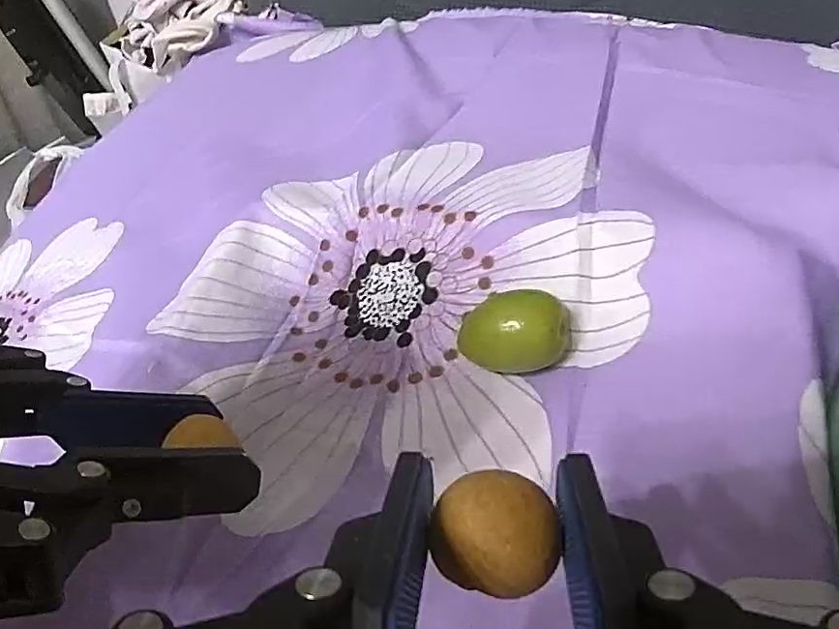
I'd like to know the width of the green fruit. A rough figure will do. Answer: 5 centimetres
